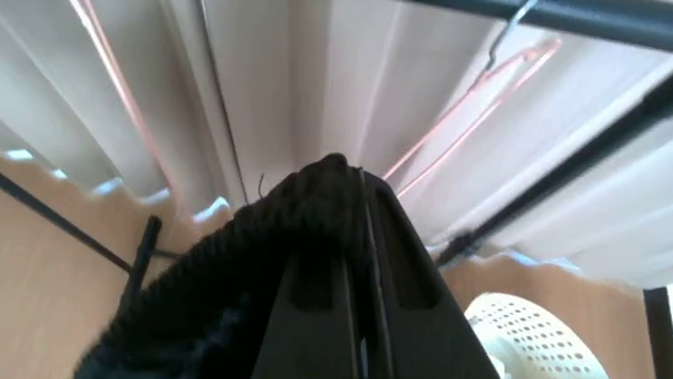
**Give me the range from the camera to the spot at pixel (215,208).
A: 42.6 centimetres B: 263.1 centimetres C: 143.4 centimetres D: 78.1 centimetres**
C

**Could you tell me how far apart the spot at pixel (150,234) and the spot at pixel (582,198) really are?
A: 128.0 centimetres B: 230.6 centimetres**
A

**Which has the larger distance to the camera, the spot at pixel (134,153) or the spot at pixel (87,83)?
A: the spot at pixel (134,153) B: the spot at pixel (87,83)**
A

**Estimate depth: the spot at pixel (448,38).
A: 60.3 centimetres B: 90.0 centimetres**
A

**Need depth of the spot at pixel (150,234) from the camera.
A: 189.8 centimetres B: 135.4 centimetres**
B

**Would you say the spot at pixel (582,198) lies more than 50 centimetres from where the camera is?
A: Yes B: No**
A

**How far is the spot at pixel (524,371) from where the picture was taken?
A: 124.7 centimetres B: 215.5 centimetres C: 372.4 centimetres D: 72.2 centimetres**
A

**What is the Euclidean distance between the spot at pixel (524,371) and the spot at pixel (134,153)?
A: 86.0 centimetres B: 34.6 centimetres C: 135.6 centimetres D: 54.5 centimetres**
C

